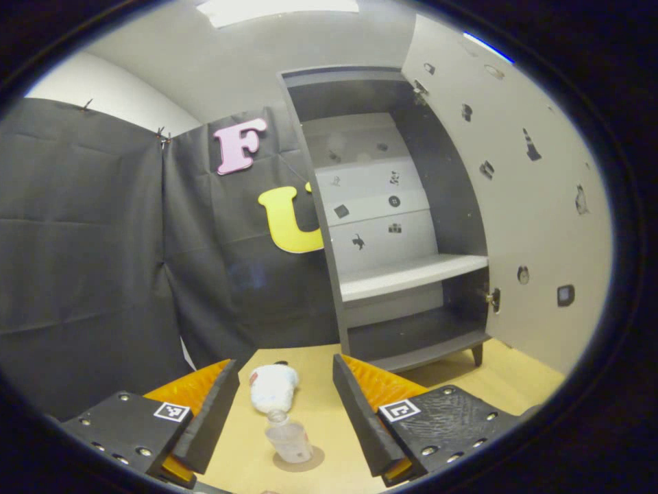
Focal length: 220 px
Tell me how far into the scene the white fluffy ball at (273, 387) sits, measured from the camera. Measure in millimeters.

It's about 403 mm away.

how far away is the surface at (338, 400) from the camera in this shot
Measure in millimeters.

439 mm from the camera.

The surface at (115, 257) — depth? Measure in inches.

The depth is 21.1 in.

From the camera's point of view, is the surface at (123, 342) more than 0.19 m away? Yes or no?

Yes.

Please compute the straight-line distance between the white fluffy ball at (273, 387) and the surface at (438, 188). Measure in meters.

Close to 0.750 m.

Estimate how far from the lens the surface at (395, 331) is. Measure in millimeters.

About 573 mm.

